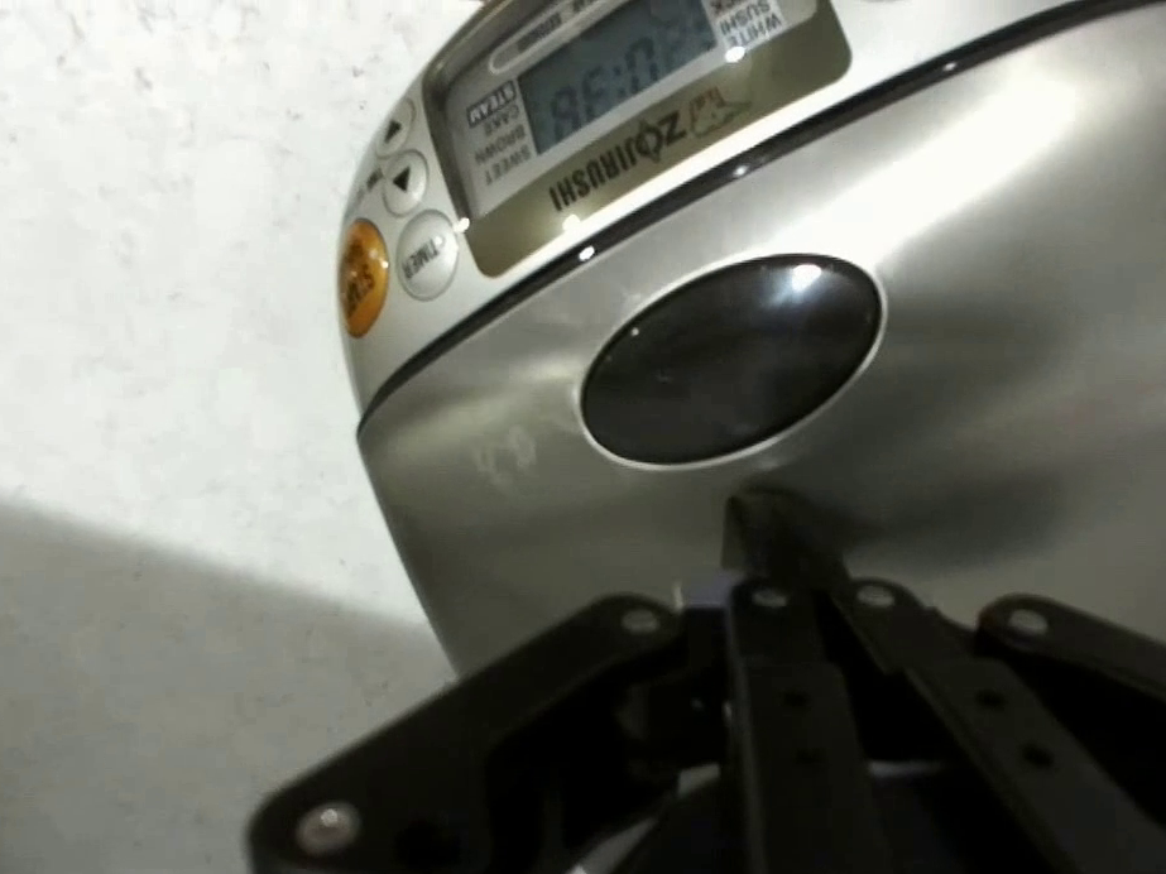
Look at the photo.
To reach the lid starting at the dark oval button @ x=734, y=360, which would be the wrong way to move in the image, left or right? Left
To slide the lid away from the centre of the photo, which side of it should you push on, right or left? Left
